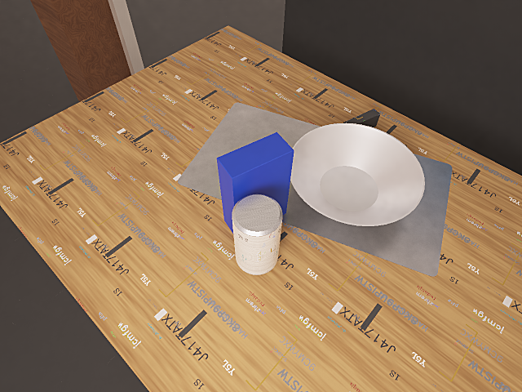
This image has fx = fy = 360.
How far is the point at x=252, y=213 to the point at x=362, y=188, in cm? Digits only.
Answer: 26.2
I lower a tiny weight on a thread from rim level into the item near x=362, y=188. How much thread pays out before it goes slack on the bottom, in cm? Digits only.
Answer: 5.0
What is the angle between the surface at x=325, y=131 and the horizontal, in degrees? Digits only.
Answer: 43
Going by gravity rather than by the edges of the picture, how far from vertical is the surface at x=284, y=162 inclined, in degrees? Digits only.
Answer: 0
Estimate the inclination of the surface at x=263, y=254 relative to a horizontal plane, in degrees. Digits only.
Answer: 90
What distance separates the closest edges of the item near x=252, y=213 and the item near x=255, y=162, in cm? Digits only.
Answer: 1.0
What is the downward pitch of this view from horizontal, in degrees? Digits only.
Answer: 53
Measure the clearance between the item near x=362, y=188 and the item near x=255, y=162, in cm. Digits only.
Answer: 1.3
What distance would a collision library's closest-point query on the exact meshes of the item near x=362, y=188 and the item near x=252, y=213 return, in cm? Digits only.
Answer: 6.5
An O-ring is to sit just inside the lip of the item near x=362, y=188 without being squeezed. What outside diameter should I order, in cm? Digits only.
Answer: 22.0
